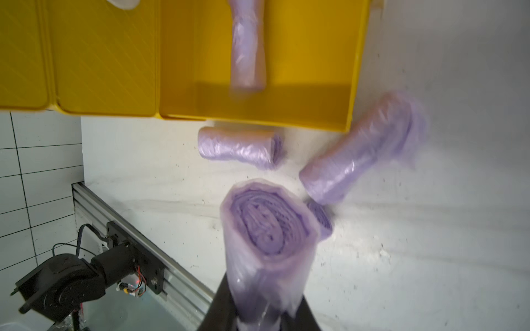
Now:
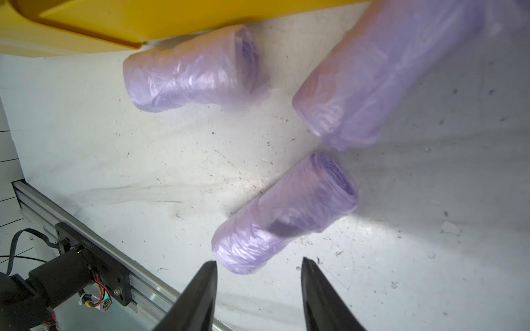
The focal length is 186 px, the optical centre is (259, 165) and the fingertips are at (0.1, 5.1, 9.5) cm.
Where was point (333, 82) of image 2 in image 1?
[318, 172]
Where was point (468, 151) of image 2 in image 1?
[391, 212]
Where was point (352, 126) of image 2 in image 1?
[327, 194]
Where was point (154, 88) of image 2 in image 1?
[218, 150]
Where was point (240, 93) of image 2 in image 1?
[269, 164]
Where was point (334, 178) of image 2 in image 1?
[319, 218]
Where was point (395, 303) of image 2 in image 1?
[356, 300]
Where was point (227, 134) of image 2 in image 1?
[257, 179]
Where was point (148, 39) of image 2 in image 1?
[212, 118]
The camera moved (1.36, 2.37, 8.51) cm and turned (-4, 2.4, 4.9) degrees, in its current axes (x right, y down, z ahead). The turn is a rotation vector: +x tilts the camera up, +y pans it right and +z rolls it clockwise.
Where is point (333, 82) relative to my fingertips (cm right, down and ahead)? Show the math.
In image 1: (318, 172)
Lens distortion: small, but non-square pixels can throw off triangulation
Estimated depth ≈ 8.2 cm
Right of the camera ≈ 3.3 cm
Down from the camera ≈ -3.4 cm
Offset = (right, down, depth) - fingertips = (3.3, -3.4, 8.2) - (0.1, 5.1, 9.5) = (3.2, -8.5, -1.3) cm
Between the fingers? no
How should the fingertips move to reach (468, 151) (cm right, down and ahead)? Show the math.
In image 1: (391, 212)
Lens distortion: small
Corrected for the turn = (391, 212) rotated by (4, -2.4, -4.9) degrees = (381, 187)
Shift in x = 381 - 468 = -87 px
Pixels from centre = 381 - 259 = 122 px
Depth = (focal length · move right - pixels from centre · move ahead) / shift = (186 · 1.36 - 122 · 8.51) / (-87) = (252.96 - 1038.22) / (-87) = -785.26 / (-87) = 9.0 cm
Right of the camera = (x - centre x) · depth / focal length = (468 - 259) · 9.0 / 186 = 10.1 cm
Down from the camera = (y - centre y) · depth / focal length = (151 - 165) · 9.0 / 186 = -0.7 cm
Offset = (right, down, depth) - fingertips = (10.1, -0.7, 9.0) - (0.1, 5.1, 9.5) = (10.0, -5.8, -0.5) cm
Between the fingers? no
